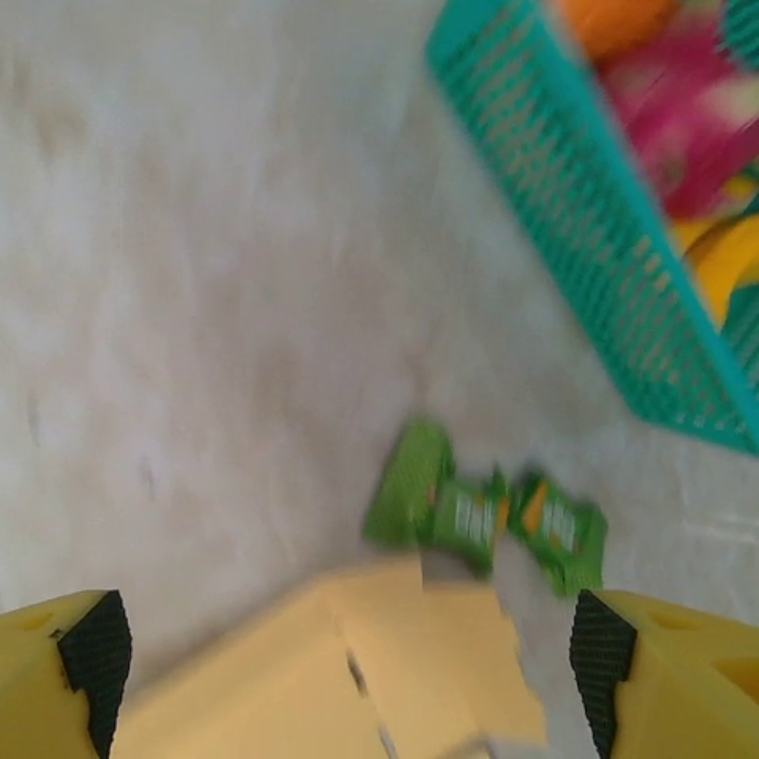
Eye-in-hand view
the green wrapper located at column 563, row 530 side relative to gripper (left/right) ... right
fingertips to the green wrapper located at column 563, row 530 along approach axis (mm) ... 216
